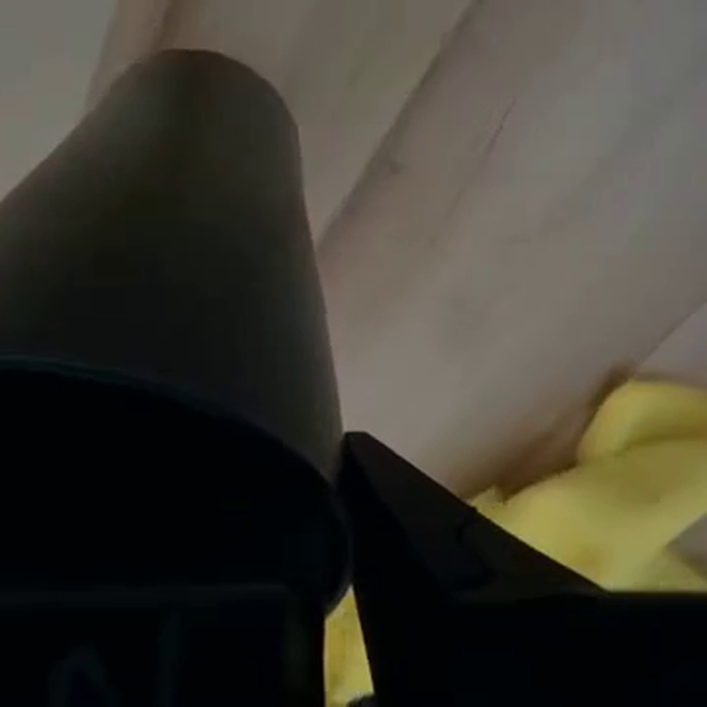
What lateral correction lines the TCP up with the cup seen at (116, 295) (centimetres)? Count right as positive.
-3.1

How much distance separates the camera from the cup seen at (116, 295) (centimetres)?
7.8

